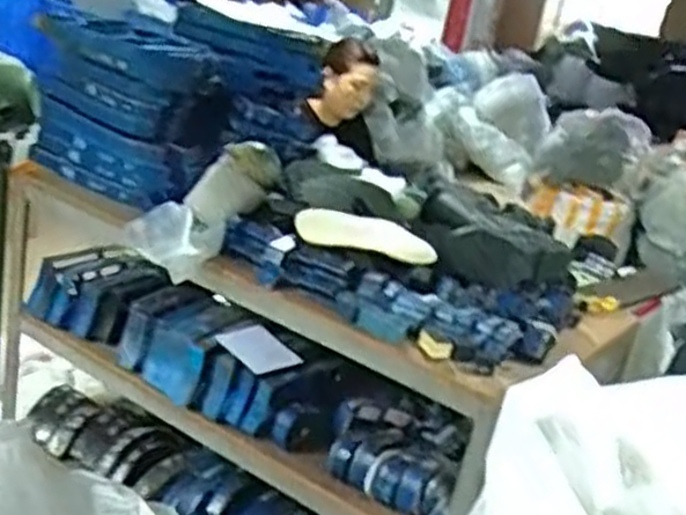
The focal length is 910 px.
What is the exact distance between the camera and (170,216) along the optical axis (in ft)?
5.25

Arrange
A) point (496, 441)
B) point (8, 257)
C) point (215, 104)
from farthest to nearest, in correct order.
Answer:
point (8, 257) > point (215, 104) > point (496, 441)

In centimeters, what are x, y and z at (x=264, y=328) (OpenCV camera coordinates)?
(-14.4, 13.1, 167.7)

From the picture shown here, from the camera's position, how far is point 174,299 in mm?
1784

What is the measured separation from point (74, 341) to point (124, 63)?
55.0 cm

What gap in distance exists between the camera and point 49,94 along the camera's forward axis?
1769mm

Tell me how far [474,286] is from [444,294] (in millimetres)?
76

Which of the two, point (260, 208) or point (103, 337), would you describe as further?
point (103, 337)

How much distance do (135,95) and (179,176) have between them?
194mm

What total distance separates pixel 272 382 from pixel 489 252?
0.44 metres

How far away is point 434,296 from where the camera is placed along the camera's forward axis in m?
1.44

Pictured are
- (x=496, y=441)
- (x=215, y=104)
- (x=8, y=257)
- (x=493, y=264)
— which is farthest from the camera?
(x=8, y=257)

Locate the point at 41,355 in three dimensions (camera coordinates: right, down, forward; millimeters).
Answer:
(-751, 247, 2290)

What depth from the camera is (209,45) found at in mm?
1758

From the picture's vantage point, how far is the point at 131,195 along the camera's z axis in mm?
1712

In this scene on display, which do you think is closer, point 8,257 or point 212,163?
point 212,163

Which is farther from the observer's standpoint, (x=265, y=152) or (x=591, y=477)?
(x=265, y=152)

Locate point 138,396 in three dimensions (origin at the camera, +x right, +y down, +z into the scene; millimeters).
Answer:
(-381, 260, 1701)

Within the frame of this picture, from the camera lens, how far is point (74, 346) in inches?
72.11

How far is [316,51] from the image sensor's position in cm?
188.0

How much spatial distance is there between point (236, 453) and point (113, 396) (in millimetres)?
647

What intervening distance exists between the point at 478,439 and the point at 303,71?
93.7cm

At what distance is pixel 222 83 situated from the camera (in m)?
1.80
